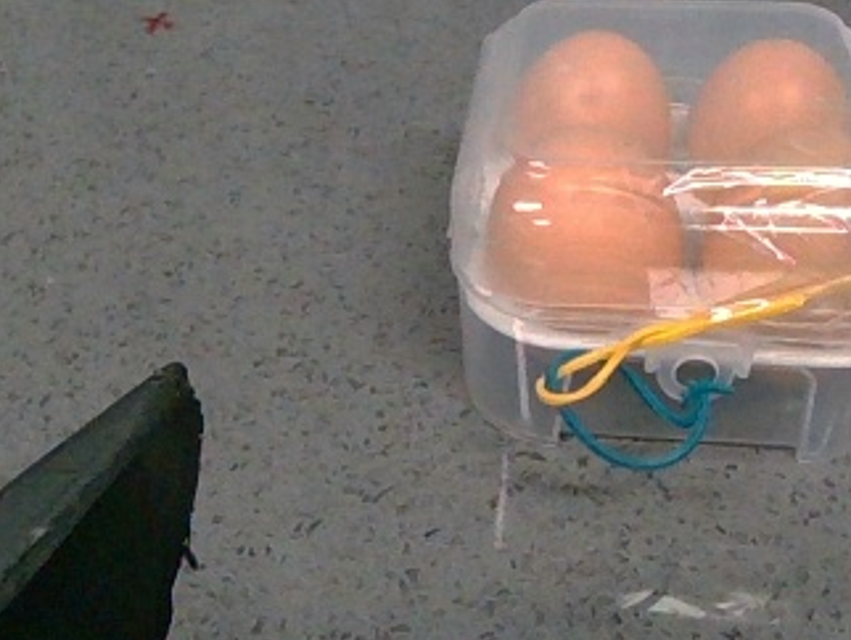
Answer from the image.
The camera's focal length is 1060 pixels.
left or right of the jaws: the box at (688, 236)
Answer: Right.
The box at (688, 236) is how far from the camera (mm)?
Answer: 214 mm.
